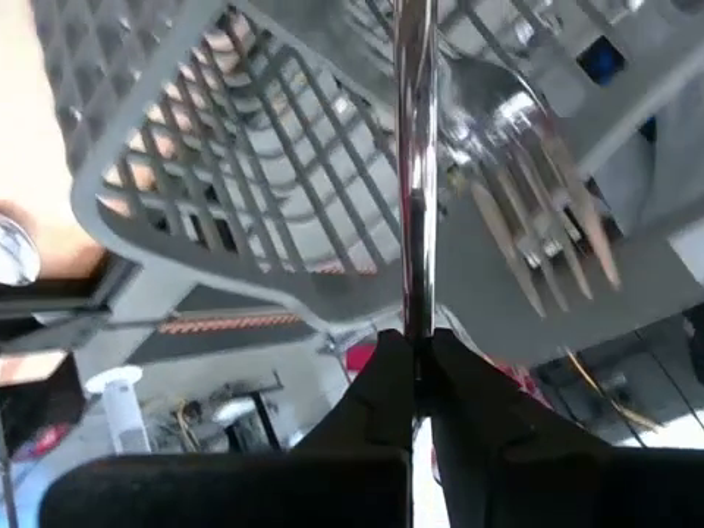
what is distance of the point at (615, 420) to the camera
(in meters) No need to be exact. 2.07 m.
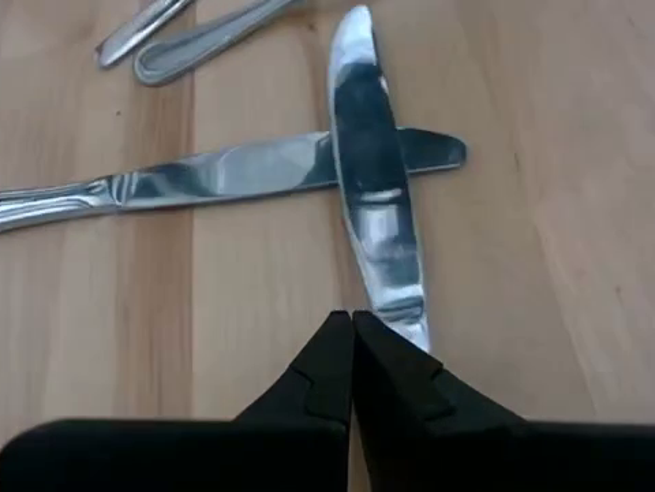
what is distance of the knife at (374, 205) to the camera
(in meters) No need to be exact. 0.11 m.
